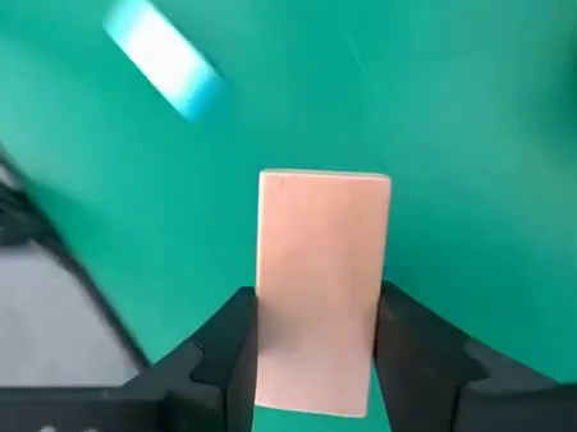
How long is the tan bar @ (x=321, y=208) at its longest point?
Approximately 5.9 cm.
